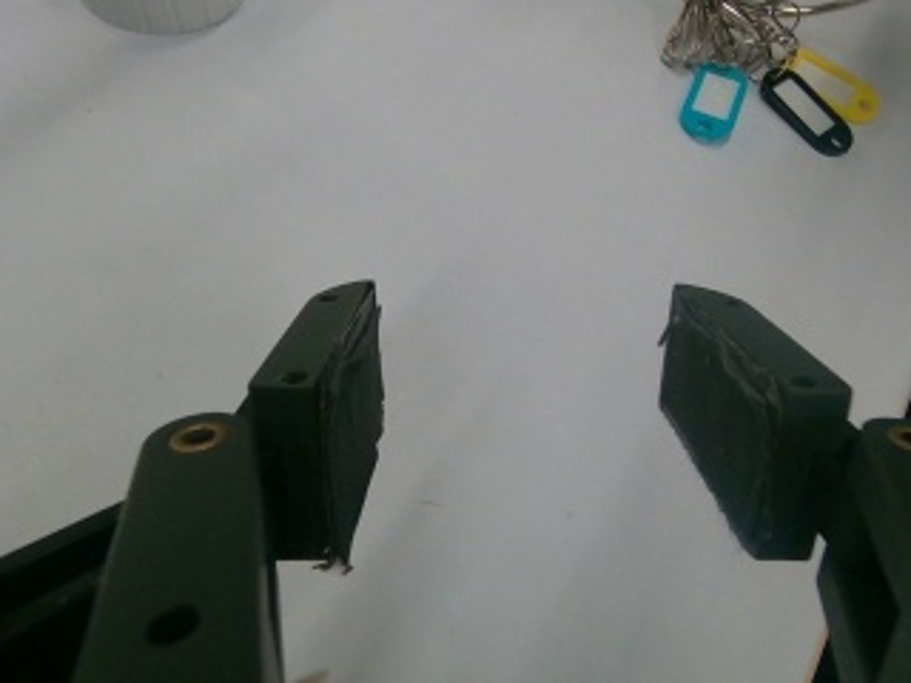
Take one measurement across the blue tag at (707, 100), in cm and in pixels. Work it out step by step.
Physical size ≈ 2.3 cm
Edge pixels: (687, 94), (739, 111)
Size in pixels = √((739 − 687)² + (111 − 94)²) = 55 px
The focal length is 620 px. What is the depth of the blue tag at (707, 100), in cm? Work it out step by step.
Distance = focal length × physical size ÷ size in pixels = 620 × 2.3 ÷ 55 = 25.9 cm
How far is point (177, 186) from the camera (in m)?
0.194
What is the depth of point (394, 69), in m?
0.233
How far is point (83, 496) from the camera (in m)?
0.153
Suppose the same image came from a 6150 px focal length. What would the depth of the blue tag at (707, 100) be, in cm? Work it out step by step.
Distance = focal length × physical size ÷ size in pixels = 6150 × 2.3 ÷ 55 = 257.2 cm
